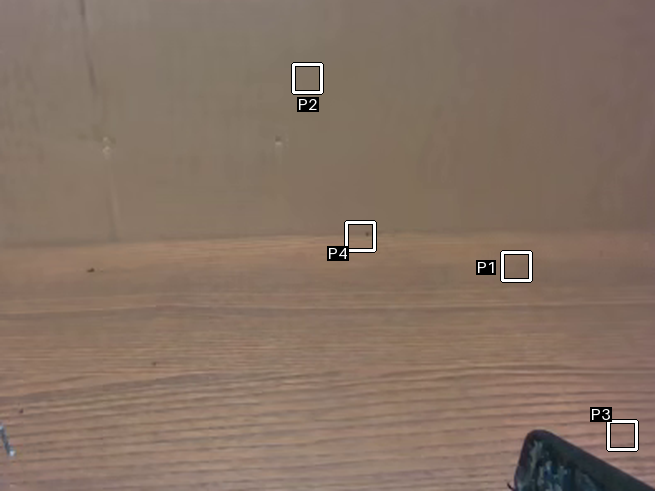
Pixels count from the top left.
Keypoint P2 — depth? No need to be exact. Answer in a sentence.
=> In this image, the depth of keypoint P2 is roughly 57 centimetres.
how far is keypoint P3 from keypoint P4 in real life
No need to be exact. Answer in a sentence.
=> Measured point to point, keypoint P4 and keypoint P3 are 34 centimetres apart.
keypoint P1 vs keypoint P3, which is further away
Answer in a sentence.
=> Of keypoint P1 and keypoint P3, the one with the larger depth is keypoint P1.
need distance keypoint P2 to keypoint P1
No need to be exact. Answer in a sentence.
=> The distance separating keypoint P2 and keypoint P1 is roughly 29 centimetres.
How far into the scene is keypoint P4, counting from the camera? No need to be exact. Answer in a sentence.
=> The distance from the camera to keypoint P4 is 64 centimetres.
